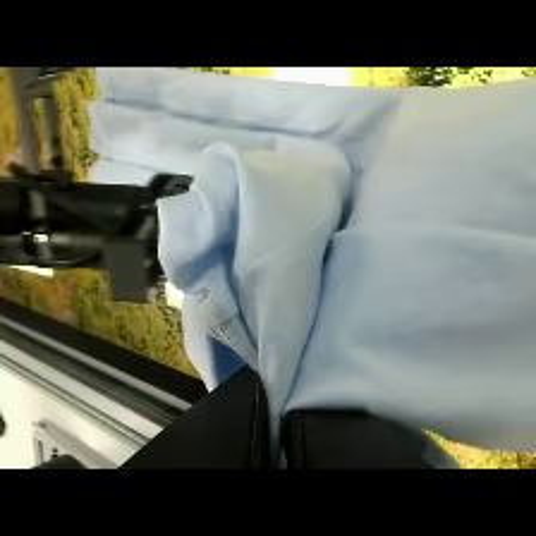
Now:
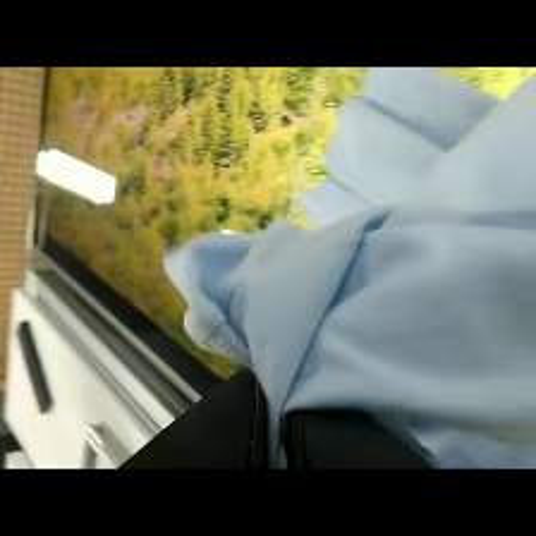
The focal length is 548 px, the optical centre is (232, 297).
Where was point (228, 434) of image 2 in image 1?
on the gripper
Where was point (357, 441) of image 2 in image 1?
on the gripper
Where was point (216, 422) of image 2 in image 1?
on the gripper
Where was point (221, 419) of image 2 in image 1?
on the gripper
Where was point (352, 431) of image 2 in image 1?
on the gripper
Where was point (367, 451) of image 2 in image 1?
on the gripper
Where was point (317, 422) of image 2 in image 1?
on the gripper
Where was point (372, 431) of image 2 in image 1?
on the gripper
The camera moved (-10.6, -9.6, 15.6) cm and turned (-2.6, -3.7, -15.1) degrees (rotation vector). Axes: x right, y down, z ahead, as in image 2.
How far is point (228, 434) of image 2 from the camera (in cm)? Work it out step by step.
Match in image 1: it moves with the camera, so can't triangulate
Depth by eye ≈ 11.6 cm
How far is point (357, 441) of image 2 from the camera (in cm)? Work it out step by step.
Match in image 1: it moves with the camera, so can't triangulate
Depth by eye ≈ 11.3 cm
